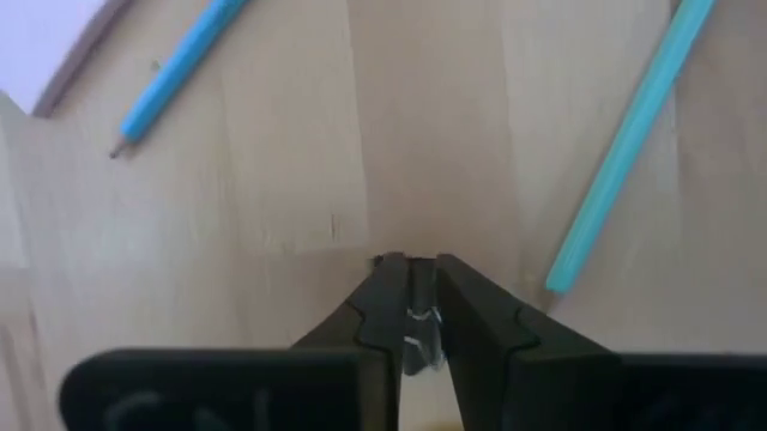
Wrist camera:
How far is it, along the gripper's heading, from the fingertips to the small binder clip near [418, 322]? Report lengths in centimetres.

About 0.6 centimetres.

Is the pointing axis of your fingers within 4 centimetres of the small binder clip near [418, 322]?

Yes

